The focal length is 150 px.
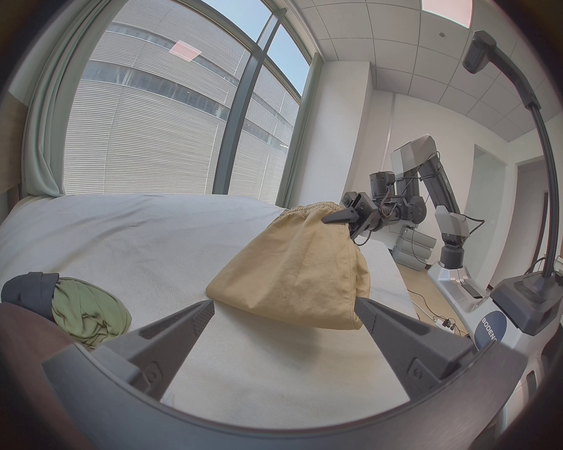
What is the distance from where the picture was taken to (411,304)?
0.352 metres

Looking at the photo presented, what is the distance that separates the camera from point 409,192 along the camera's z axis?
0.945ft

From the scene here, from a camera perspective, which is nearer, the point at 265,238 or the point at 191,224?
the point at 265,238

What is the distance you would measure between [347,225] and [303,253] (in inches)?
4.08

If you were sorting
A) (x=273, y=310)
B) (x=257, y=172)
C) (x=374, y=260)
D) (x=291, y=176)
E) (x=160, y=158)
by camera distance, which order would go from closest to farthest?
1. (x=273, y=310)
2. (x=374, y=260)
3. (x=160, y=158)
4. (x=257, y=172)
5. (x=291, y=176)

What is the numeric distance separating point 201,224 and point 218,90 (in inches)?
53.12

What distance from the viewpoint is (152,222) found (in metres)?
0.442

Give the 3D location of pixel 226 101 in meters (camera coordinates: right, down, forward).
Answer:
(-0.526, -1.193, 1.157)

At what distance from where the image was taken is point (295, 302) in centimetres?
18.3

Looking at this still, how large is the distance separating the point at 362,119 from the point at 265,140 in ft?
4.765

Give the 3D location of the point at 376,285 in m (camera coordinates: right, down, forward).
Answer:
(0.309, 0.197, 0.426)

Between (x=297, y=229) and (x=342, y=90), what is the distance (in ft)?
8.463

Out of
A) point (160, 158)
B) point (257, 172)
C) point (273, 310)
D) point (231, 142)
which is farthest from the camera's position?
point (257, 172)

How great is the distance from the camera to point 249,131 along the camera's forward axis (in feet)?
4.791

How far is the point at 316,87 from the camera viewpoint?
1.787 meters

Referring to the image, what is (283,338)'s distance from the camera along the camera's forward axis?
209mm

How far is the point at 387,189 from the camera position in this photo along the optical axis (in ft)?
0.946

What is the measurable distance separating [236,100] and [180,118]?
60.2 cm

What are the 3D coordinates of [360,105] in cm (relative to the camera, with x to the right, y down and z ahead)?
(111.7, -168.5, 163.4)

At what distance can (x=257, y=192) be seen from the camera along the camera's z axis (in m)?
1.922

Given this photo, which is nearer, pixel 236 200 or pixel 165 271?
pixel 165 271

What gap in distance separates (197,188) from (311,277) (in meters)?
1.416

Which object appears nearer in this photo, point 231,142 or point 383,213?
point 383,213
